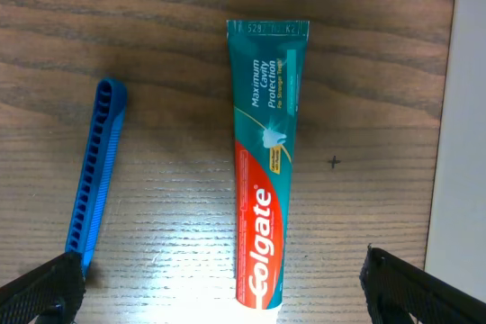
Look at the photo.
With the gripper at the image centre, which of its sides is less likely to bump the blue comb, right or left?
right
If the blue comb and the toothpaste tube swapped places, on which side of the toothpaste tube would the blue comb then be in the image, right or left?
right
Plotting raw top-origin pixel (x, y) centers on a standard y-up chart, which point sits nearer the chart's top, the toothpaste tube or the blue comb?
the blue comb
Would the toothpaste tube have a bigger row number than the blue comb in an image array where row 0 is the top?
no
